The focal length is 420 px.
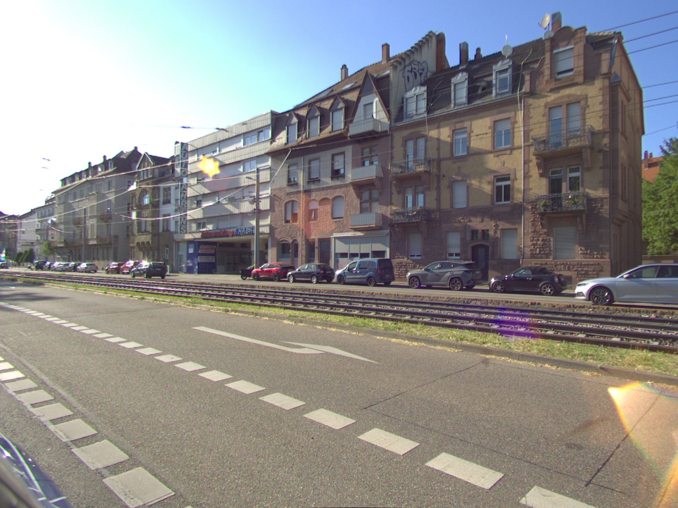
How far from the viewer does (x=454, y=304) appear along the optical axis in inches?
576

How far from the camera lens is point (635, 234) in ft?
92.7

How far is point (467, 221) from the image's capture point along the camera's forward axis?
27.6 metres

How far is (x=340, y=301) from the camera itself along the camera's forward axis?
53.3ft

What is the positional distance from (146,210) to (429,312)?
2201 inches

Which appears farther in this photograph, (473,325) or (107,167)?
(107,167)

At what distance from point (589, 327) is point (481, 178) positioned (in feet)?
64.0

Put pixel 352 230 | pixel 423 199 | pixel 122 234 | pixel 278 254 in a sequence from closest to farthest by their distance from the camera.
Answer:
pixel 423 199
pixel 352 230
pixel 278 254
pixel 122 234

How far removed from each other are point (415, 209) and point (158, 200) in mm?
41064

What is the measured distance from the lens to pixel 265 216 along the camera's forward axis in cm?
4270

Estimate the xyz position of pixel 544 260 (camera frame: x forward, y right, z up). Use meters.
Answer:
(23.93, 11.92, -0.38)

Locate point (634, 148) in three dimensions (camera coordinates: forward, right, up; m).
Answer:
(28.62, 20.70, 7.15)

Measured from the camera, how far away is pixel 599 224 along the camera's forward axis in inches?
871

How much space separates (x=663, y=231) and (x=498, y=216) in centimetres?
2212

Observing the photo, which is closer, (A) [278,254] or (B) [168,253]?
(A) [278,254]

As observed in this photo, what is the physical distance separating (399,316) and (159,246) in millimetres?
52871

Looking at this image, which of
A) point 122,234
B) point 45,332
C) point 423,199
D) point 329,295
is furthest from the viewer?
point 122,234

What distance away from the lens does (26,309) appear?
516 inches

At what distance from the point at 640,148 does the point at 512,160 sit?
13.2 metres

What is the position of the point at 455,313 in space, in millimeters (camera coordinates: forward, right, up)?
(12354, 3463, -1708)

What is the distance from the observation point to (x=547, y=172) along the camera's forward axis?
2404cm

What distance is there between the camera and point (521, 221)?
25202 millimetres

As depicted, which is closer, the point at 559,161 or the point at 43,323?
the point at 43,323
